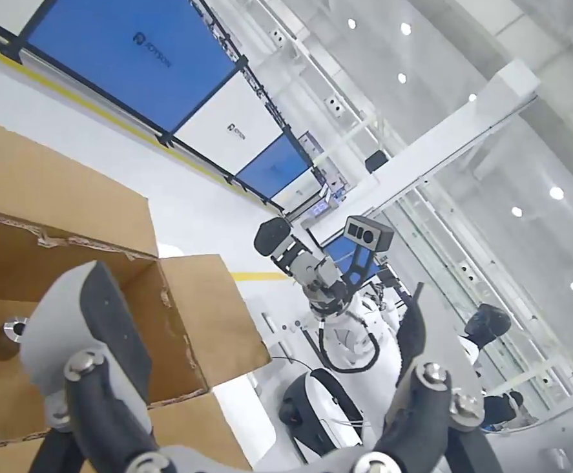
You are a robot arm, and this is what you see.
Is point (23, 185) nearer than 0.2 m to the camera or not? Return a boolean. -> False
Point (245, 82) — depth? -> 3254 mm
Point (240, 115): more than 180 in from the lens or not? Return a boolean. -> False
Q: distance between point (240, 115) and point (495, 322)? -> 3133 mm
